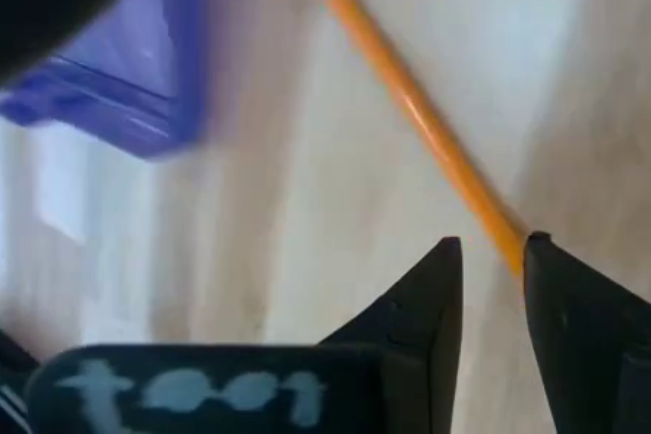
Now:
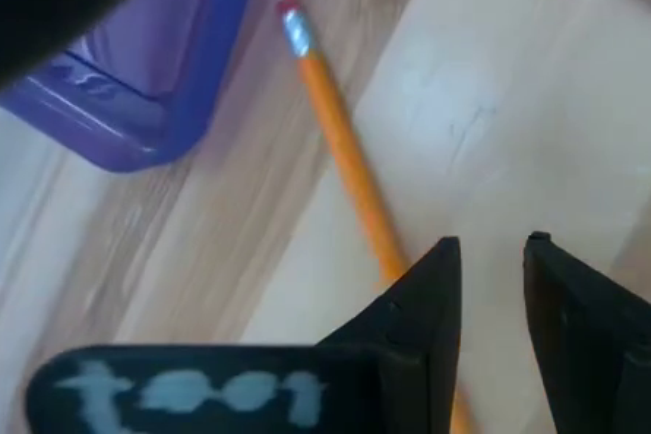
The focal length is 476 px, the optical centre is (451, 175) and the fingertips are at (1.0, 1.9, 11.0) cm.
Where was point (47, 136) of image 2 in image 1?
[98, 139]
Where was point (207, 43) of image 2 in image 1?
[186, 40]
